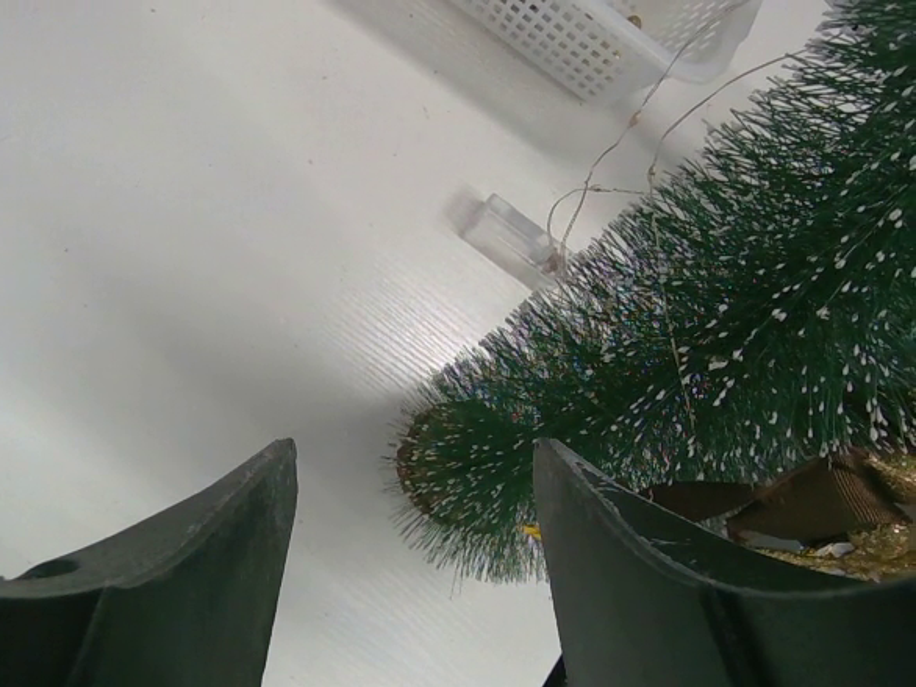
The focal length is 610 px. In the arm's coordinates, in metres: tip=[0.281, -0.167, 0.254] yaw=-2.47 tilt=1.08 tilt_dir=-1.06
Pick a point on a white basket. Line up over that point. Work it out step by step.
White basket: at (605, 47)
Spot straight below the gripper: (306, 475)
Gap right in the picture ≈ 0.181 m
Gap up in the picture ≈ 0.279 m
Picture right, in the arm's axes = (cos(yaw), sin(yaw)) = (cos(-2.47), sin(-2.47)) = (-0.783, -0.622)
Picture up, in the arm's axes = (-sin(yaw), cos(yaw)) = (0.622, -0.783)
Move = gap right × picture right + gap up × picture up = 0.181 × (-0.783, -0.622) + 0.279 × (0.622, -0.783) = (0.032, -0.331) m
New position = tip + move = (0.281, -0.167) + (0.032, -0.331) = (0.313, -0.498) m
Length of the move = √(0.032² + (-0.331)²) = 0.333 m
Already lined up (within 0.02 m)? 0.333 ≥ 0.02, so no
